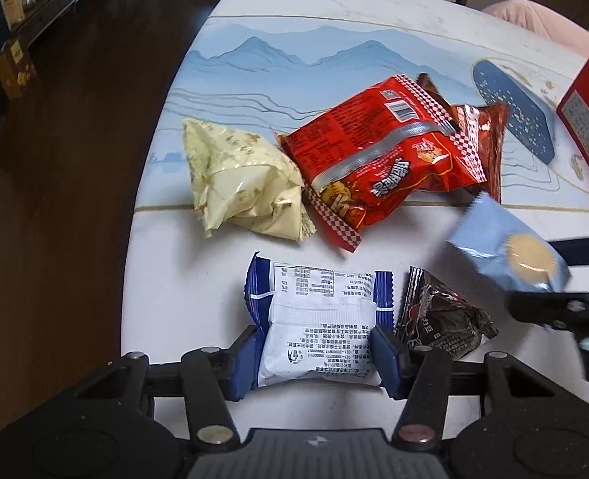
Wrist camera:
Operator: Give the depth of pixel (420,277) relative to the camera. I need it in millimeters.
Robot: Approximately 179 mm.
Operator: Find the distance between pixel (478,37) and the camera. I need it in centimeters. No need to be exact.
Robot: It's about 40 cm away.
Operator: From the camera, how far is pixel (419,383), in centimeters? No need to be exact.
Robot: I'd say 8 cm.
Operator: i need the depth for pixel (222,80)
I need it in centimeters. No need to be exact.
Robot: Close to 28 cm.
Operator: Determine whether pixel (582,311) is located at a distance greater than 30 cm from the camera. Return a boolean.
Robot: false
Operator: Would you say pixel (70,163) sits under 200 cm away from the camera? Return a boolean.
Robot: true
